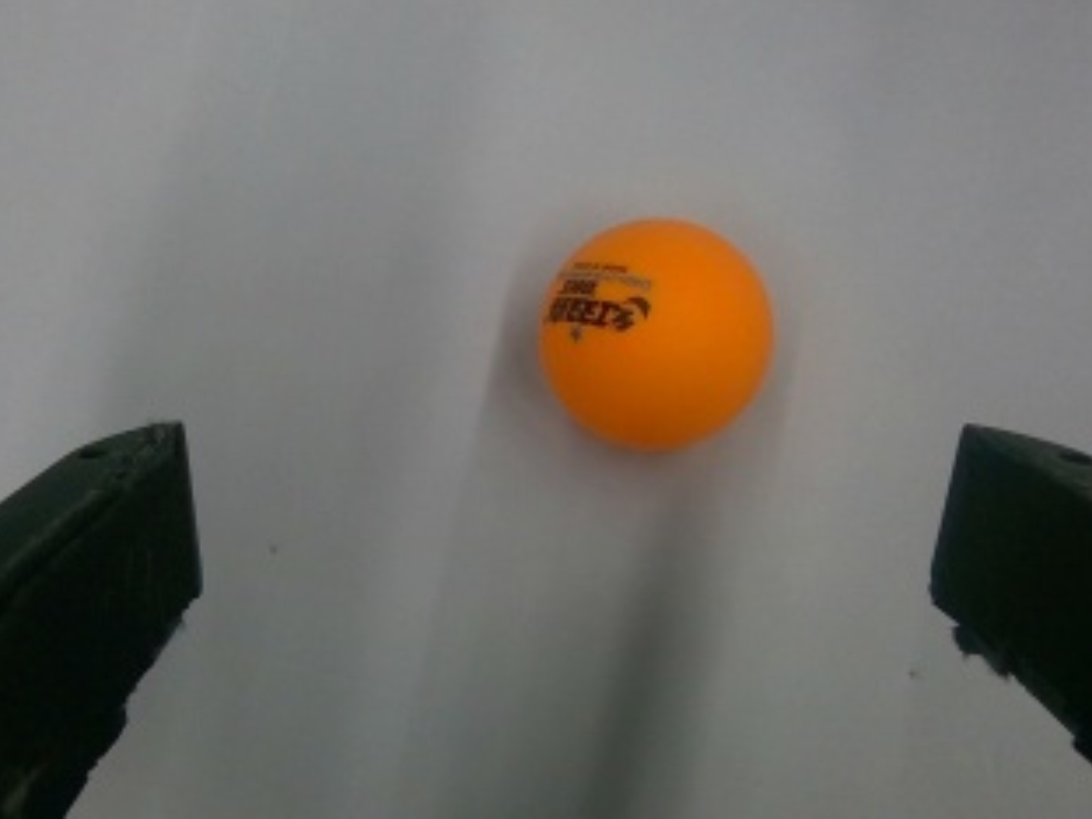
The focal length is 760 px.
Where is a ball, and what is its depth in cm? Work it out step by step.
Position in the image: (656, 334)
Endpoints: (540, 336), (771, 336)
Span in pixels = 771 - 540 = 231 px
Actual span: about 3.8 cm
Distance from the camera = focal length * actual span / span in pixels = 760 * 3.8 / 231 = 12.5 cm
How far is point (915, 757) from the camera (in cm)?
14.1
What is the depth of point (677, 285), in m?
0.118
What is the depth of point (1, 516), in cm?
6.6
